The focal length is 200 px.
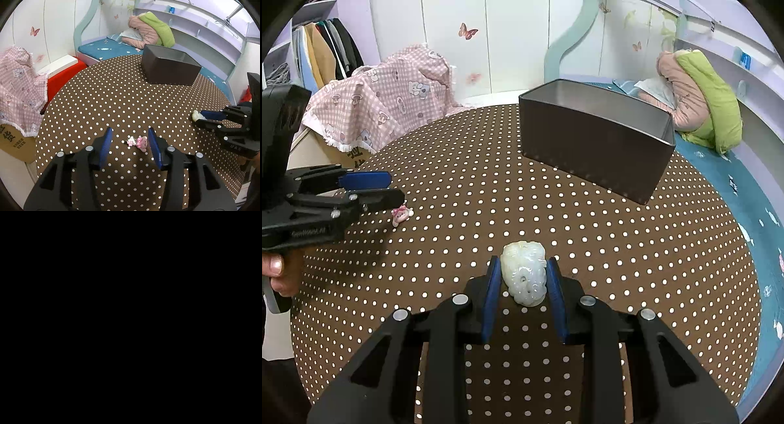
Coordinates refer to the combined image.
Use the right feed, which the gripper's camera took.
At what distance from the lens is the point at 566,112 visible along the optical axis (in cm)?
14.9

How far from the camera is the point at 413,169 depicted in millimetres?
217

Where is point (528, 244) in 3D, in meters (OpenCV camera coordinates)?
(0.004, 0.021, 0.131)

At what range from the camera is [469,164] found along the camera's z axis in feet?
0.696

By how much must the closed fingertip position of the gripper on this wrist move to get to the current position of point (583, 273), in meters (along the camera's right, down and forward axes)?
(0.041, 0.006, 0.003)

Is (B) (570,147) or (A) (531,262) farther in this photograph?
(B) (570,147)

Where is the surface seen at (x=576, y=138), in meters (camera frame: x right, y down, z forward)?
(0.046, -0.065, 0.163)

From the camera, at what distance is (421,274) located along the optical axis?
0.441ft

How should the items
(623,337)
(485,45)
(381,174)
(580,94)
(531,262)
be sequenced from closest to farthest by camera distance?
(623,337)
(531,262)
(381,174)
(580,94)
(485,45)

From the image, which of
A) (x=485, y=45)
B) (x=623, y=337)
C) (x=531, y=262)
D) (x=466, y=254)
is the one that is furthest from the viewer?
(x=485, y=45)

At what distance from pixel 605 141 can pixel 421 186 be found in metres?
0.185

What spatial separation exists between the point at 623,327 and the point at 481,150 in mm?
222

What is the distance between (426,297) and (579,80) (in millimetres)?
1567

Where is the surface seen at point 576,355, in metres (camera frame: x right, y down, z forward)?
(0.033, 0.087, 0.097)

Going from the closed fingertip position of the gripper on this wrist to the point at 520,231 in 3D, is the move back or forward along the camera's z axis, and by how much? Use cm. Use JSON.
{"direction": "forward", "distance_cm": 2.8}

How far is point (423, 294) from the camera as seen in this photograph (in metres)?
0.125

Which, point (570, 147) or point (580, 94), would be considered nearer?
point (570, 147)

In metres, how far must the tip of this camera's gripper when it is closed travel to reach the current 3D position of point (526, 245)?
0.015

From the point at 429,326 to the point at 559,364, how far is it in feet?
0.266

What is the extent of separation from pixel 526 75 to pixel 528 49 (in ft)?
0.658

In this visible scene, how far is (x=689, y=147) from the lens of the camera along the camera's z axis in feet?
2.404

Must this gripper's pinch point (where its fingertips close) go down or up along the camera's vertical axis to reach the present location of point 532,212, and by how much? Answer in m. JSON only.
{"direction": "up", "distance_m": 0.037}

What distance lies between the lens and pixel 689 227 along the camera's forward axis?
5.79 inches

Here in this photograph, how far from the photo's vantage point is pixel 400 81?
62.1cm

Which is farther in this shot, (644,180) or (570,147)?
(570,147)

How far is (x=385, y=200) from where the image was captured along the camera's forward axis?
139 millimetres

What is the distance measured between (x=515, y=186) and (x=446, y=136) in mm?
151
